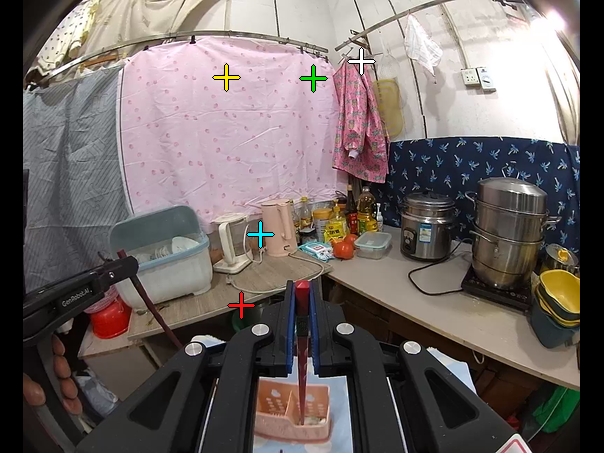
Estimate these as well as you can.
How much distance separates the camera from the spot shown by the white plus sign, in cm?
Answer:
Maybe 100.3 cm.
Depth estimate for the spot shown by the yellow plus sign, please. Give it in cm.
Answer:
The depth is 77.5 cm.
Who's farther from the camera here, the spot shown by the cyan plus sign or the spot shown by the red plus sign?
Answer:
Farther: the spot shown by the cyan plus sign
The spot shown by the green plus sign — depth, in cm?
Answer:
Around 104.5 cm.
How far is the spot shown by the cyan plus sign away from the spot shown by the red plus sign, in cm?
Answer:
Close to 48.1 cm.
